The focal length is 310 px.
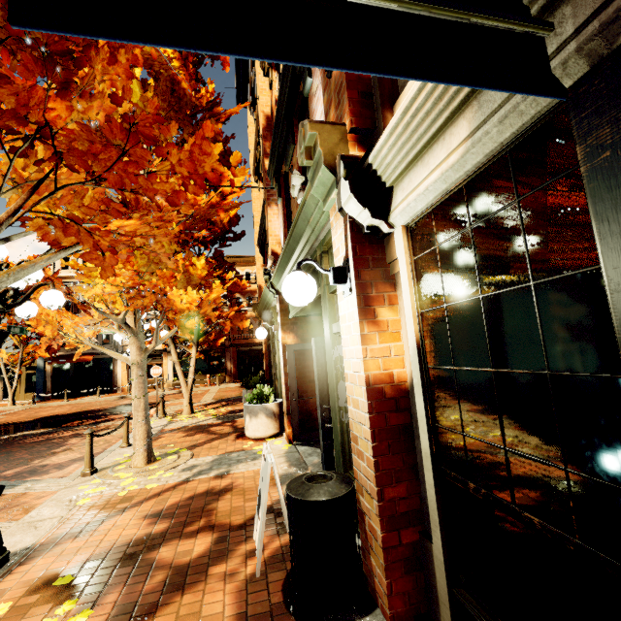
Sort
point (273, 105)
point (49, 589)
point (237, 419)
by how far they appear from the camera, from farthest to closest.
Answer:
point (237, 419) > point (273, 105) > point (49, 589)

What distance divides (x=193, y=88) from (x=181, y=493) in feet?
25.8

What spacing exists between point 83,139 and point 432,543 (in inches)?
134

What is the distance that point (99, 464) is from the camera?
6828mm

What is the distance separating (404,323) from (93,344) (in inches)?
270

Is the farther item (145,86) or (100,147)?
(145,86)

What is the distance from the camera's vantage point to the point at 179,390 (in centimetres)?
2330

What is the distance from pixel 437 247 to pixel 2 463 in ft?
37.9

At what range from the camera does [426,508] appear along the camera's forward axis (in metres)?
2.43

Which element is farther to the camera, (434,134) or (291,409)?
(291,409)

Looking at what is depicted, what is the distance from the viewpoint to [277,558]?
10.6ft

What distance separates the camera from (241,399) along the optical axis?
51.5 ft

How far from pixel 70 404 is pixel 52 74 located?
26.3 meters

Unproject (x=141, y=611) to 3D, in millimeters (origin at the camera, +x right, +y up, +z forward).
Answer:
(-1460, -2598, 2678)

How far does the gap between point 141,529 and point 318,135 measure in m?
5.11

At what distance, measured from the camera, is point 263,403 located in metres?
8.03

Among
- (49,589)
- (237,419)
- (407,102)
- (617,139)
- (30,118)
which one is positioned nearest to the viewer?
(617,139)

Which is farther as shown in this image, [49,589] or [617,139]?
[49,589]

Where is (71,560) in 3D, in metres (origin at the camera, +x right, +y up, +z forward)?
(-2.69, -2.81, 3.49)

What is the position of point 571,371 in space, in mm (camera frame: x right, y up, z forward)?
(1093, -254, 1303)

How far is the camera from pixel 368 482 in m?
2.56

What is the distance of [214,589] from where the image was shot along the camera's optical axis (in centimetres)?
286

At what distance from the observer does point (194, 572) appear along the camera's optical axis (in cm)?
311
